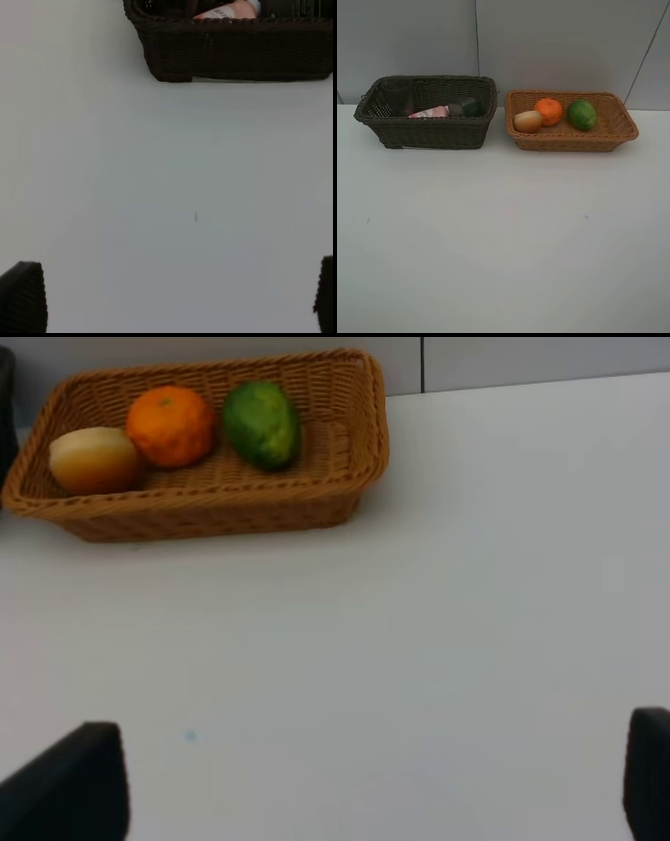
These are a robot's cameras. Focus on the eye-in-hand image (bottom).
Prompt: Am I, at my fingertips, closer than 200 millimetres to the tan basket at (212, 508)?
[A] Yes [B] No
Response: [B]

